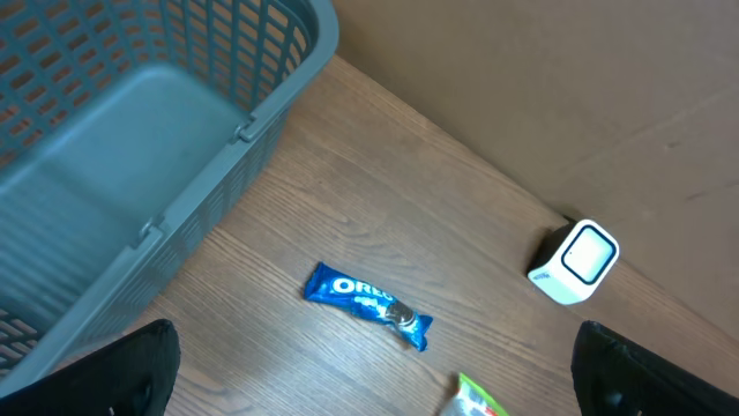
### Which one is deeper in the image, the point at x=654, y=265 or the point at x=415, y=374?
That would be the point at x=654, y=265.

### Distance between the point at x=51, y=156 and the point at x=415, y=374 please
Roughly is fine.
Just about 575 mm.

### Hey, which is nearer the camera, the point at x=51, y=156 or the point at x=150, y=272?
The point at x=150, y=272 is in front.

